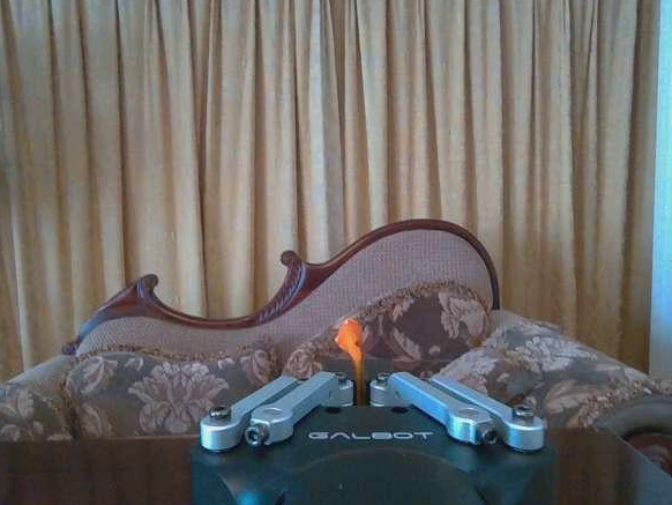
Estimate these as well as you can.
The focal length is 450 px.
How far away from the viewer does the spot at pixel column 367, row 151 sit in feet? Digits only.
7.6

How far away from the viewer does the spot at pixel column 38, row 133 sit in feet? Digits only.
7.3

How far away from the viewer does the spot at pixel column 418, row 17 sit in feet? Digits only.
7.4

How far away from the viewer does the spot at pixel column 209, row 43 sit in feet? Digits only.
7.3

How far away from the viewer does the spot at pixel column 490, row 376 sit in feet? Digits only.
3.8

How far away from the viewer does the spot at pixel column 188, row 38 sit in feet? Digits only.
7.3

From where this photo was taken, how far away is the spot at pixel column 304, row 220 in feet? Digits only.
7.5

